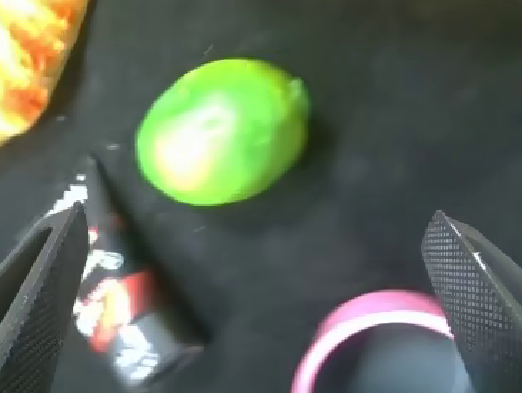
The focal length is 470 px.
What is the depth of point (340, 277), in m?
0.24
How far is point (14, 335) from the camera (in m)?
0.08
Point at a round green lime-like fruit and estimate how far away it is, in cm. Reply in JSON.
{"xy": [221, 130], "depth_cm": 18.9}
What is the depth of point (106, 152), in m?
0.27
